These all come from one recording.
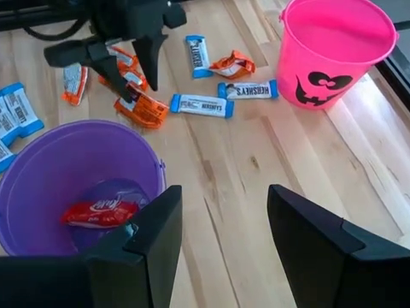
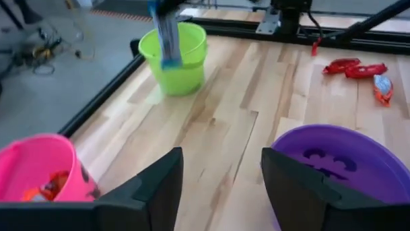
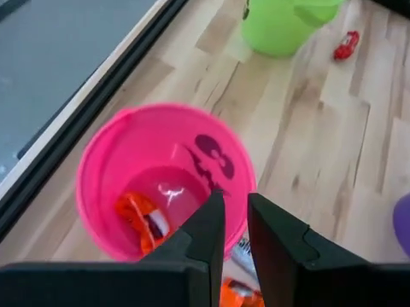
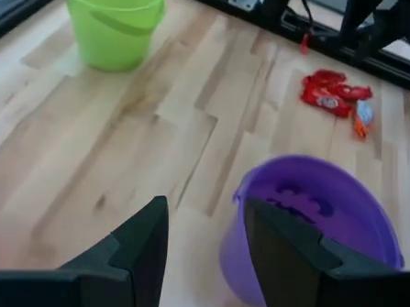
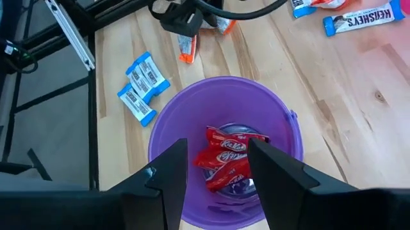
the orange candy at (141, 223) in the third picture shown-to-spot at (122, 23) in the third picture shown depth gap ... 1226 mm
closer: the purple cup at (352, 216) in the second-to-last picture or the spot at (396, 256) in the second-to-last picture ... the spot at (396, 256) in the second-to-last picture
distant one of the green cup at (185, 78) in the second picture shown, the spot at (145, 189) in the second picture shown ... the green cup at (185, 78) in the second picture shown
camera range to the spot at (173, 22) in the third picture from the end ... 452 mm
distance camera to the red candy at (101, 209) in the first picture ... 332 mm
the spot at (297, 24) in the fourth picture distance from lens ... 628 mm
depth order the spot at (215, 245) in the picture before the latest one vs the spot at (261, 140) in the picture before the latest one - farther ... the spot at (261, 140) in the picture before the latest one
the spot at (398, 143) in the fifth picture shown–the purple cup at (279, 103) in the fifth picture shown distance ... 178 mm
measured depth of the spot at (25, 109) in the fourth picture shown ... 378 mm
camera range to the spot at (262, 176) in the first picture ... 384 mm
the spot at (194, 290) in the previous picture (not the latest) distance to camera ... 314 mm
